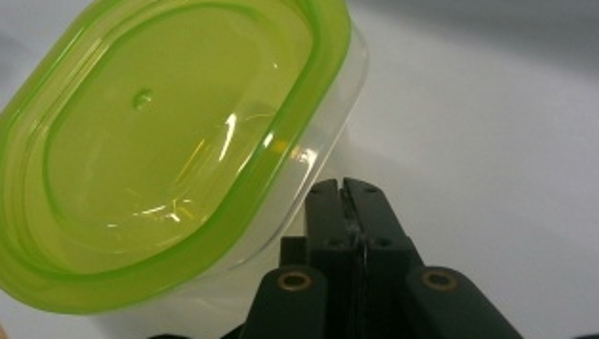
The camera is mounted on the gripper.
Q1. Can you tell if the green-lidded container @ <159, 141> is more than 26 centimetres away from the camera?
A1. nope

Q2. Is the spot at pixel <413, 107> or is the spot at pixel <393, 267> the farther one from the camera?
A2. the spot at pixel <413, 107>

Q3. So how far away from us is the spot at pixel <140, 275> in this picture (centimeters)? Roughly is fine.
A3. 13 centimetres

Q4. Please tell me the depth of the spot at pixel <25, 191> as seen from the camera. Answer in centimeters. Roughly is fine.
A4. 17 centimetres

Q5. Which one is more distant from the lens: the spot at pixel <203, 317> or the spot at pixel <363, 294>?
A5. the spot at pixel <203, 317>

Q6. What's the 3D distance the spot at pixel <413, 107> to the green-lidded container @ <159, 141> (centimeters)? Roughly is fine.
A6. 10 centimetres

